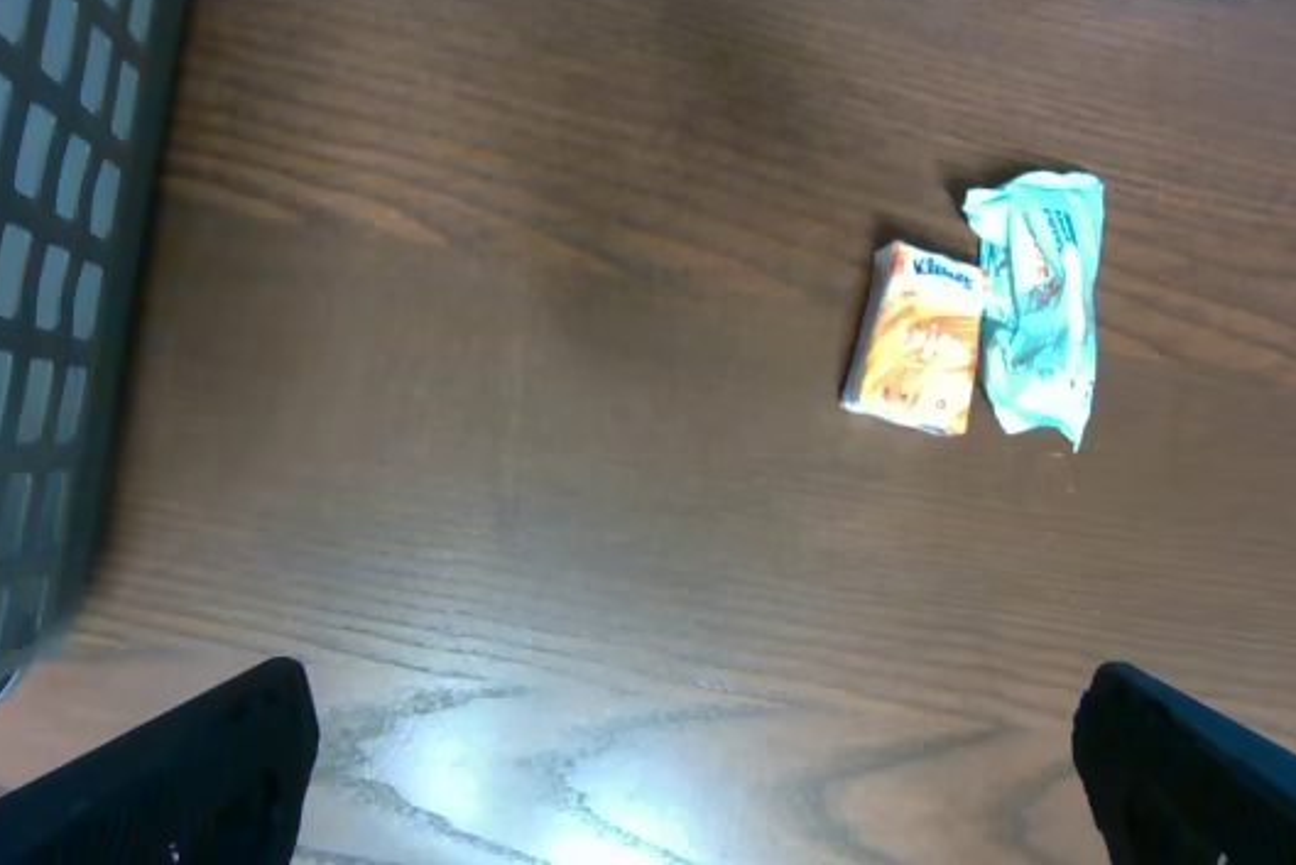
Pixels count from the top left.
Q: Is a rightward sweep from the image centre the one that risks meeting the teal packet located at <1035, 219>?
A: yes
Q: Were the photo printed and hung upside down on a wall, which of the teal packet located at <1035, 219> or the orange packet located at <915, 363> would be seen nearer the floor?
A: the teal packet
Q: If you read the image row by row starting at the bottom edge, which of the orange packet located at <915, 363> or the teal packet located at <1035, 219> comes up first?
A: the orange packet
